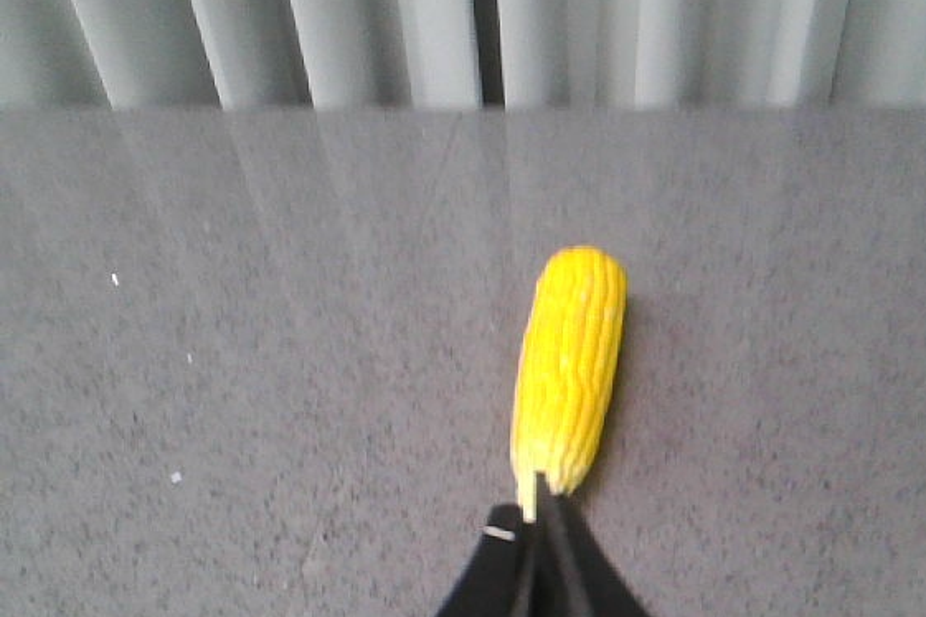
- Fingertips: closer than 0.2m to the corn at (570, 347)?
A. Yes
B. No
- B.
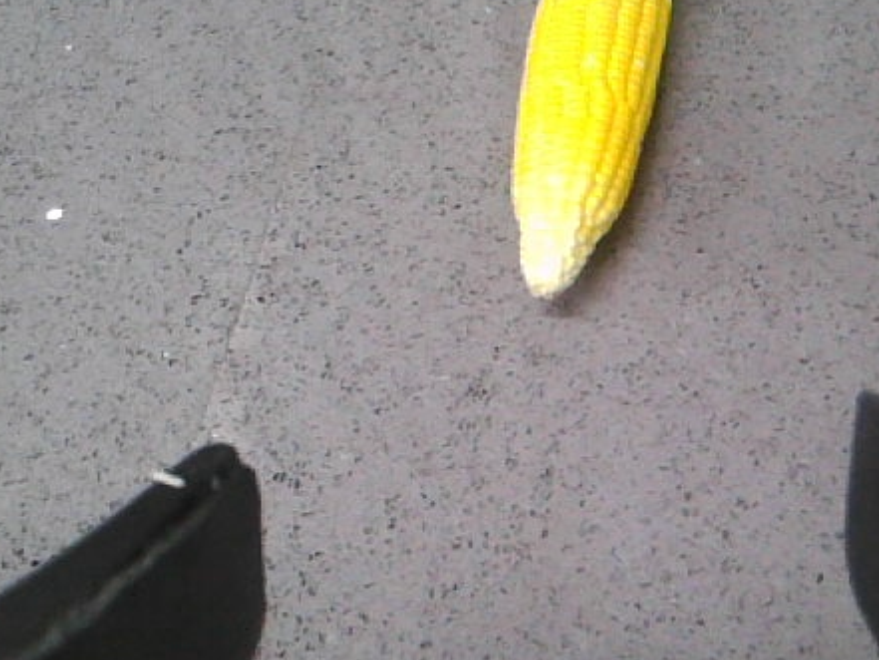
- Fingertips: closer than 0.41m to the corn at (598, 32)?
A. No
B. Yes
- B.
